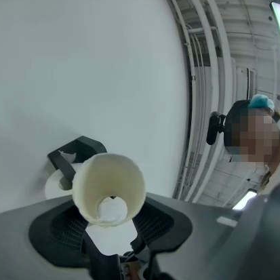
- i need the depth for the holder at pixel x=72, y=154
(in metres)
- around 0.220m
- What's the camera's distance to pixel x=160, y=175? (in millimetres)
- around 938mm
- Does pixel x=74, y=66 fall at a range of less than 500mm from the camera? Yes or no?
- yes
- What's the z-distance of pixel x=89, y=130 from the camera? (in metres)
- around 0.267m
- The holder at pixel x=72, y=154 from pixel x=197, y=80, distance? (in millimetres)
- around 1665mm
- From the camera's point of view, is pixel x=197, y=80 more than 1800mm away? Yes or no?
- no
